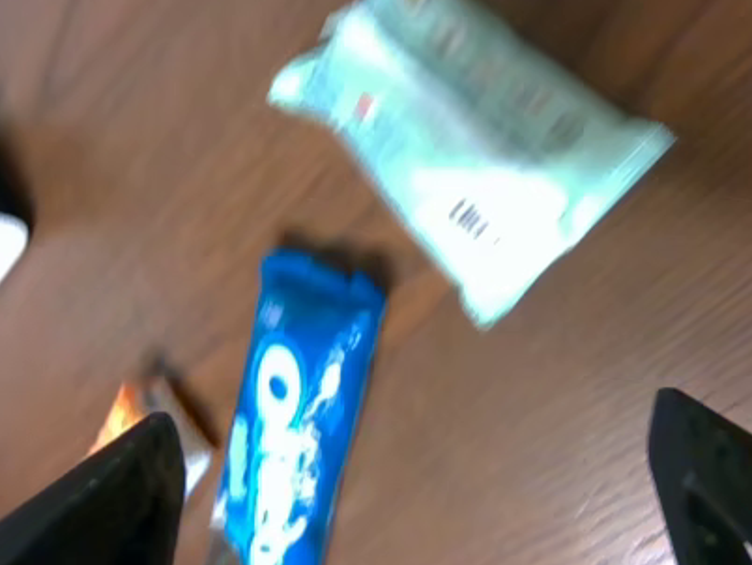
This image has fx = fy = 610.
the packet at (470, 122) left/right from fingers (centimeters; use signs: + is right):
2.4
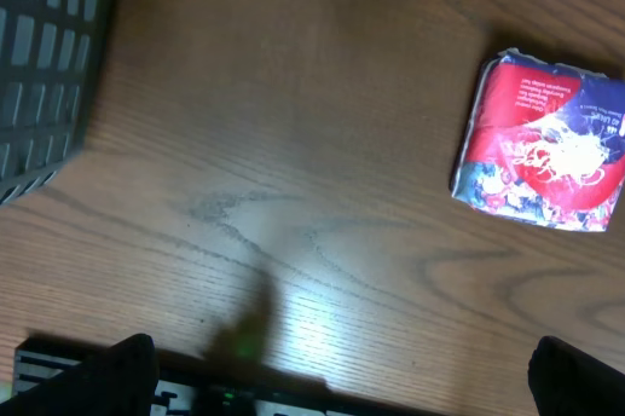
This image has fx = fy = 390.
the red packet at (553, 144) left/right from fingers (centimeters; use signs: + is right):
16.6
